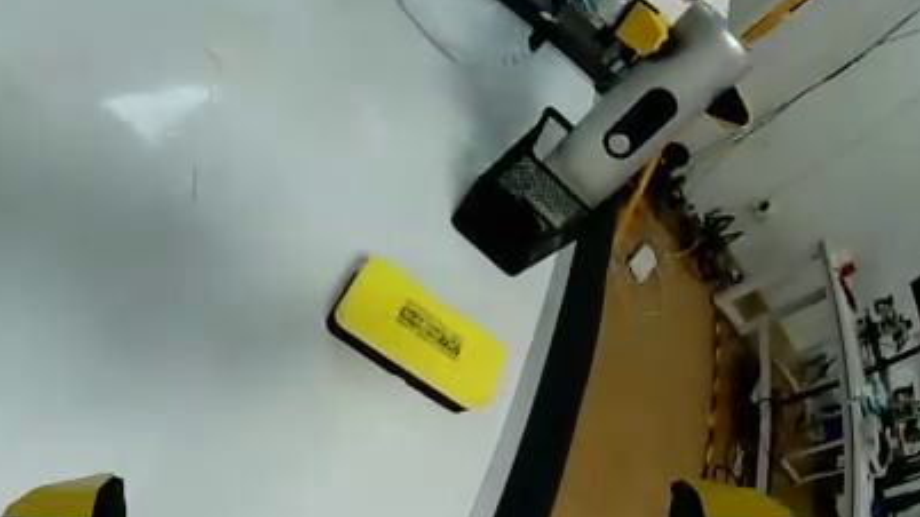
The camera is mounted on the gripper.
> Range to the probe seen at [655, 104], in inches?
Depth: 9.3 inches.
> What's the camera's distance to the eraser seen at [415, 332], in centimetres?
Depth: 28.6 centimetres.
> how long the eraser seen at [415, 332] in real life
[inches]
4.4 inches.
